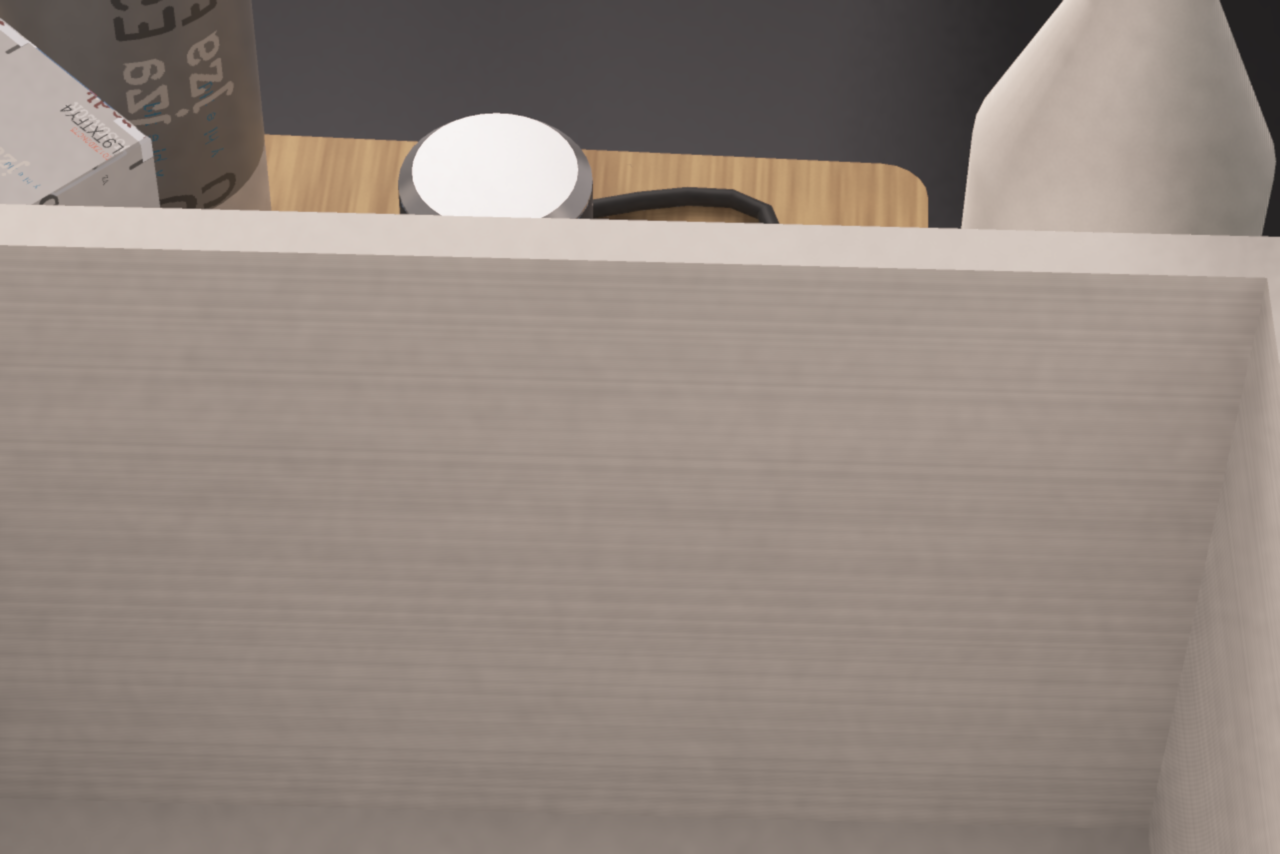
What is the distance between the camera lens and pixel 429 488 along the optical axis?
0.821 meters

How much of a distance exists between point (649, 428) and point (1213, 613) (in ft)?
0.484

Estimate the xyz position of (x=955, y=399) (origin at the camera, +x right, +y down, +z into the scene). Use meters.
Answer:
(0.075, -0.007, 0.792)

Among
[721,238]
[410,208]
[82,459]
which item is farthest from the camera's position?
[410,208]

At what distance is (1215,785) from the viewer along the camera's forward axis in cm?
81.1

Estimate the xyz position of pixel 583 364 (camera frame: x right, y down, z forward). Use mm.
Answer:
(-13, -15, 786)

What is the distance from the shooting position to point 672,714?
0.887 m

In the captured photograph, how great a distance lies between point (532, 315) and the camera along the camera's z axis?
774mm

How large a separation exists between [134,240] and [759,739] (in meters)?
0.235

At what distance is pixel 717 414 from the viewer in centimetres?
79.8

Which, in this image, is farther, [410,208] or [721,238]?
[410,208]

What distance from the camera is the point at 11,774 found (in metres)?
0.914

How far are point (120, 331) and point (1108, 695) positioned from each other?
0.279 m

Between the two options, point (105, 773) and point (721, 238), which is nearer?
point (721, 238)

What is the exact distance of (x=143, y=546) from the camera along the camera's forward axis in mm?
840

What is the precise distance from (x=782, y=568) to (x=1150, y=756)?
0.127 metres

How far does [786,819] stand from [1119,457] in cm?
17.1

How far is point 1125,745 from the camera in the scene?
35.11 inches

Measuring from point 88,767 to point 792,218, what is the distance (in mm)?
310

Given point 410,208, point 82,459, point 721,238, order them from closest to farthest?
point 721,238
point 82,459
point 410,208

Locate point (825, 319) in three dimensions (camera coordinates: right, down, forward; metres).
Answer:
(0.043, -0.025, 0.773)

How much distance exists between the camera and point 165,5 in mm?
960

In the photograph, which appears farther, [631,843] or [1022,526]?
[631,843]
